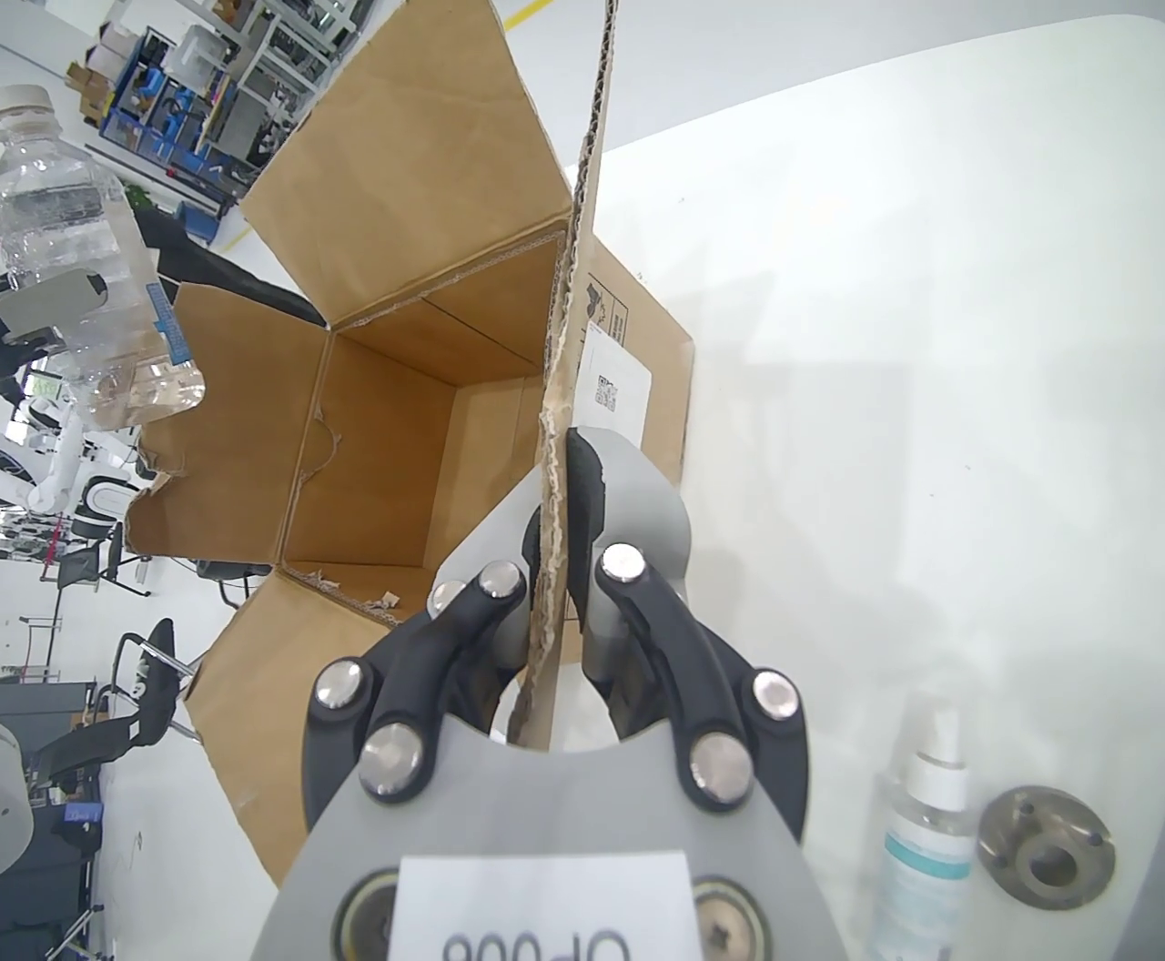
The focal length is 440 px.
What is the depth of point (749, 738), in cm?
6.3
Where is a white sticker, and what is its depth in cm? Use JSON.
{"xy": [612, 905], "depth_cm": 4.5}
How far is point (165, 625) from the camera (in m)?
1.842
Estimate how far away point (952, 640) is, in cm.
21.4
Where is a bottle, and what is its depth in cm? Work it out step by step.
Position in the image: (928, 849)
Endpoints: (887, 829), (974, 843)
Size in pixels = √((974 - 887)² + (843 - 829)²) = 88 px
Real size ≈ 3.7 cm
Depth = focal length · real size / size in pixels = 440 · 3.7 / 88 = 18.5 cm
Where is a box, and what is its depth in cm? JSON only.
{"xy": [346, 455], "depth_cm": 39.5}
